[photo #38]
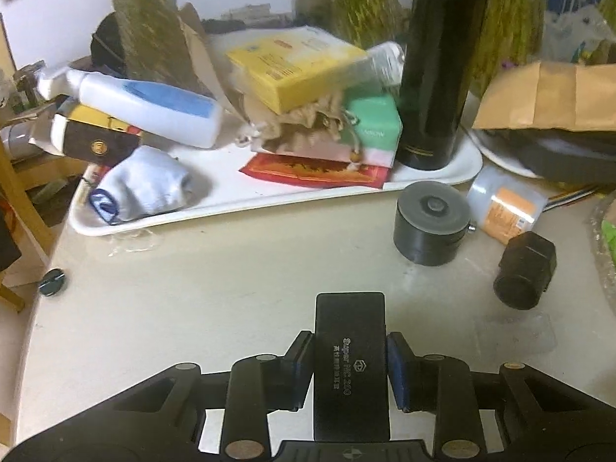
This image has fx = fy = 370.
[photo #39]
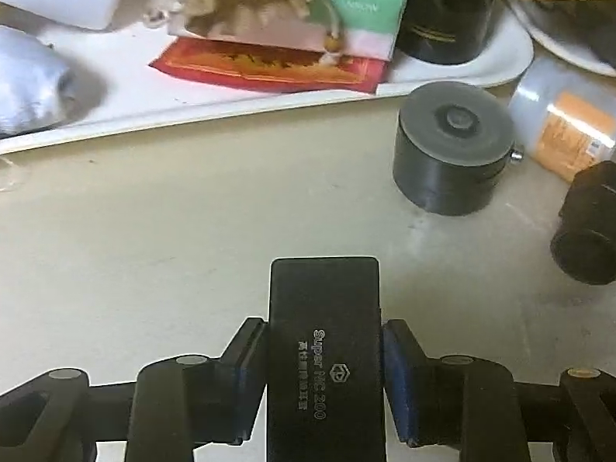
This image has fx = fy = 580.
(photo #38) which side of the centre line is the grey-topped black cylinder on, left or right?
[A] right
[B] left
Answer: A
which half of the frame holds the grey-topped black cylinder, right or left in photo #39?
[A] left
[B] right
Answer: B
